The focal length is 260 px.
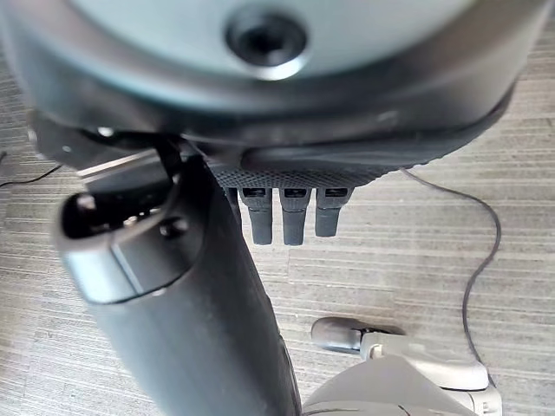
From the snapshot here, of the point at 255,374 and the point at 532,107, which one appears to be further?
the point at 532,107

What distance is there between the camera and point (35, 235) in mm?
857

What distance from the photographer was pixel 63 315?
77.5cm

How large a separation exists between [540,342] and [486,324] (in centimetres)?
9.7

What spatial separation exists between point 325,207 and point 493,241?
583 mm

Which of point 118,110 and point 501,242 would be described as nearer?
point 118,110

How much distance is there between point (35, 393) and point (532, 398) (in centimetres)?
124.2

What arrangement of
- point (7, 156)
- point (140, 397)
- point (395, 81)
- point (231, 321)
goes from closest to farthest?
point (395, 81) → point (231, 321) → point (140, 397) → point (7, 156)

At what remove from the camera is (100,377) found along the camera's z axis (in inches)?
28.05

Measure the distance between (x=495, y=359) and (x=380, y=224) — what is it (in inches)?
13.34

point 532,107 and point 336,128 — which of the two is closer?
point 336,128

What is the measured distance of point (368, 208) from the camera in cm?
61.4

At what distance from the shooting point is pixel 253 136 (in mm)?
56

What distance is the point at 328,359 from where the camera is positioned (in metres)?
0.585

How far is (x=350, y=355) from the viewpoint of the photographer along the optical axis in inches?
22.61

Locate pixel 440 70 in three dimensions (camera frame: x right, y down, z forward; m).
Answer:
(0.029, -0.026, 0.047)

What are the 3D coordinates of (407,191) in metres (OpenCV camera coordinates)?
(0.296, -0.059, 0.599)

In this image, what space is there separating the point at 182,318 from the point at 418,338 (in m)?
0.626

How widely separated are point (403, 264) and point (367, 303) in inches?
4.64

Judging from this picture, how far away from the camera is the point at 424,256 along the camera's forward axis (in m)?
0.570

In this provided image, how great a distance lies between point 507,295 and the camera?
52.3 centimetres

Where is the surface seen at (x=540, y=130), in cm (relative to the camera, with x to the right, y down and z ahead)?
(56.5, -18.8, 55.7)

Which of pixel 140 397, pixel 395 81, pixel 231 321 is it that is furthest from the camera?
pixel 140 397
